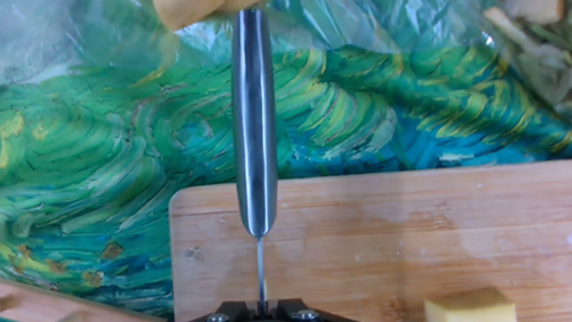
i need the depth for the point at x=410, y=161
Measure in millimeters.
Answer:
Roughly 342 mm from the viewpoint.
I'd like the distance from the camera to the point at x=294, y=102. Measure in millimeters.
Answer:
Approximately 343 mm.
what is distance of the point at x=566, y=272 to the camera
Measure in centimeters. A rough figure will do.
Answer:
Maybe 33 cm.
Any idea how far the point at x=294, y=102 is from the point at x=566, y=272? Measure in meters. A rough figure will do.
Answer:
Estimated: 0.20 m.
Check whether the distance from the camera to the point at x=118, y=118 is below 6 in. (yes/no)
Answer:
No.
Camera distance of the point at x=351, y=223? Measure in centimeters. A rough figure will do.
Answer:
It's roughly 33 cm from the lens.
